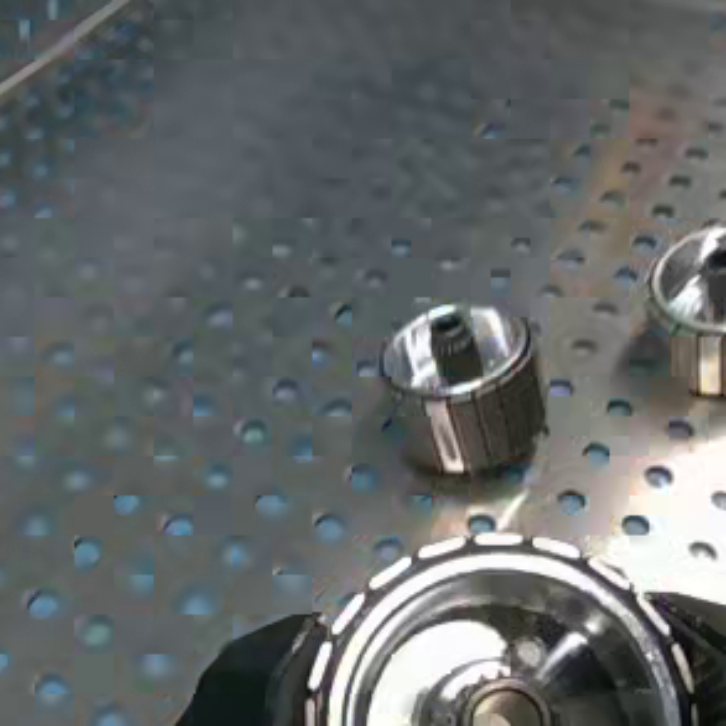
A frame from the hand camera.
(1) Looking at the picture, what's the actual width of the metal roller seen at (449, 382)?
Solution: 3.9 centimetres
(2) The metal roller seen at (449, 382) is how far from the camera?
Solution: 27.8 centimetres
